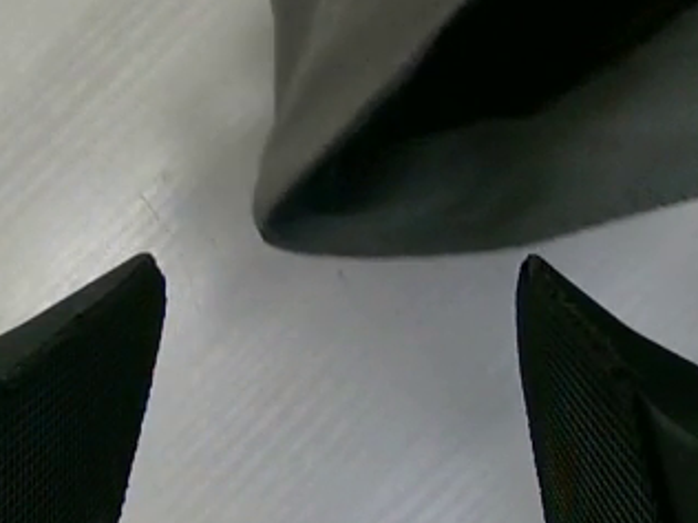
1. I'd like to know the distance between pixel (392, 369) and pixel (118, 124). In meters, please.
0.100 m.
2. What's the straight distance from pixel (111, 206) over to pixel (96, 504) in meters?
0.126 m.
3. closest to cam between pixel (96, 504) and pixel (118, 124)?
Pixel (96, 504).
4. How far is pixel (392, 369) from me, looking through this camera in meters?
0.245 m.
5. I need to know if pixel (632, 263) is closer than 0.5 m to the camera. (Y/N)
Y.
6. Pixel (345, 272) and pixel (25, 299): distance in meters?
0.087 m.
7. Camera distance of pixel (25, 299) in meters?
0.237 m.
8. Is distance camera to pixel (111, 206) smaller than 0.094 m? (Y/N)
N.
